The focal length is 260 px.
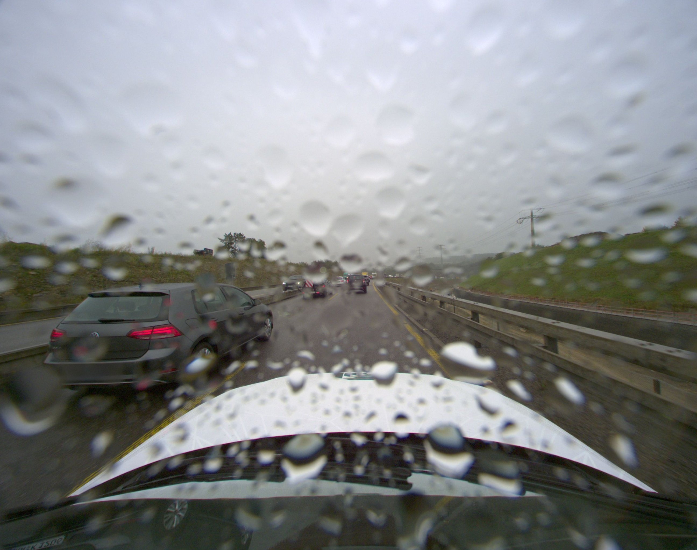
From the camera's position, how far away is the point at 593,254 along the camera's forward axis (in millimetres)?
76493

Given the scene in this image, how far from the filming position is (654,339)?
36.5 metres

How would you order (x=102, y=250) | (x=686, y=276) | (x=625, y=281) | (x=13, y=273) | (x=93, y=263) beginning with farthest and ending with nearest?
(x=625, y=281), (x=686, y=276), (x=102, y=250), (x=93, y=263), (x=13, y=273)

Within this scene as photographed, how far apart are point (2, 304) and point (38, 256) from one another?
8068 millimetres

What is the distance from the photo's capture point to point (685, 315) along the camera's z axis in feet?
119

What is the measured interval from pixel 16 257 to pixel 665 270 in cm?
8362

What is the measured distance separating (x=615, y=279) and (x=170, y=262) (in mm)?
80410

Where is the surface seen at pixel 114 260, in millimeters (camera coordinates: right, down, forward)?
(-23798, -1317, 25941)

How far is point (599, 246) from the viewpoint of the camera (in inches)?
3111

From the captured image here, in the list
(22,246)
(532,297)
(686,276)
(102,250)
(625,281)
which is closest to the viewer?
(22,246)

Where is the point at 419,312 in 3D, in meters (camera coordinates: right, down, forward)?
(2.44, 1.43, 9.61)

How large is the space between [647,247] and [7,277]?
99.1 meters

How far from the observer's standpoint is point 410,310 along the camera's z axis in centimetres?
1066

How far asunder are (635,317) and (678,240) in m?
31.5

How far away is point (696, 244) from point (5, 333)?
284ft

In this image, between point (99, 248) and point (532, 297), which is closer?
point (99, 248)

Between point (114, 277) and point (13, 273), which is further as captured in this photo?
point (114, 277)

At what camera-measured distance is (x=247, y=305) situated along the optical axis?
520 cm

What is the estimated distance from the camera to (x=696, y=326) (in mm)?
32145

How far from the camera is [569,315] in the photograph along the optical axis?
53542 mm

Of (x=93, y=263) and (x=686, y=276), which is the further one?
(x=686, y=276)

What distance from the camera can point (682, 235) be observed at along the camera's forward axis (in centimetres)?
5500

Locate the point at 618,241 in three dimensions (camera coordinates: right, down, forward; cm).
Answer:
(7415, -877, 7285)
